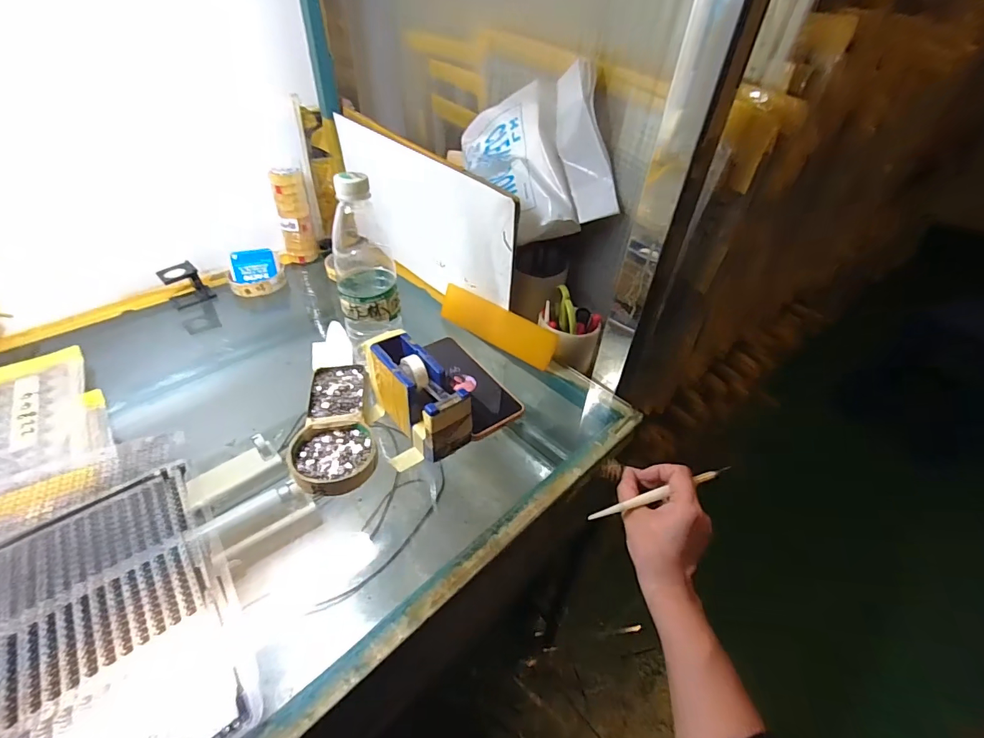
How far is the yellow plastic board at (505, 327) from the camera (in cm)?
58.5
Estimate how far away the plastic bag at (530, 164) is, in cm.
54.2
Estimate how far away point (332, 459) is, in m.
0.417
